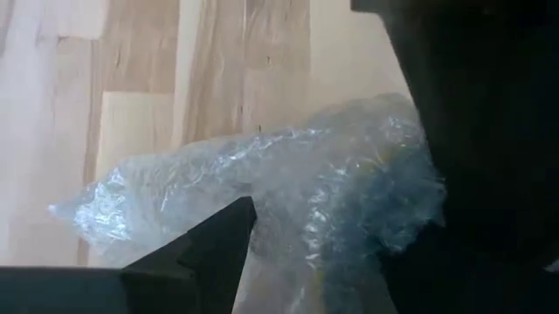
Of the two, the point at (426, 248) and the point at (139, 133), the one nearest the camera is the point at (426, 248).
Of the two, the point at (461, 296) and the point at (115, 77), the one nearest the camera is the point at (461, 296).
Of the two, the point at (158, 23) and the point at (469, 180), the one nearest the camera is the point at (469, 180).
The estimated depth of the point at (55, 99) from the camera is 15.8 cm.
The actual distance between the point at (139, 133) and the point at (426, 248) is close to 14.7 cm.
